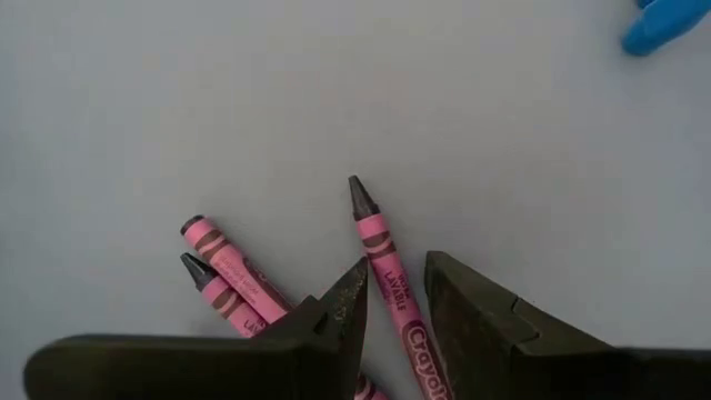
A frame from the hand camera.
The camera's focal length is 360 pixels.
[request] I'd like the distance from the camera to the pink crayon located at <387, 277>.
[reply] 10.0cm.
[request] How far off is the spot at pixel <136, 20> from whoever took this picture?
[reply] 11.6cm.
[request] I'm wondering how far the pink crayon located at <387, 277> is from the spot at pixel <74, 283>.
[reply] 10.1cm.
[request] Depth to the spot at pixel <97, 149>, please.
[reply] 11.6cm.
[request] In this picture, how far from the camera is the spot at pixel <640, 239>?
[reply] 9.9cm.
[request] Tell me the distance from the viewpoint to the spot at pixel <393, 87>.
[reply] 10.7cm.
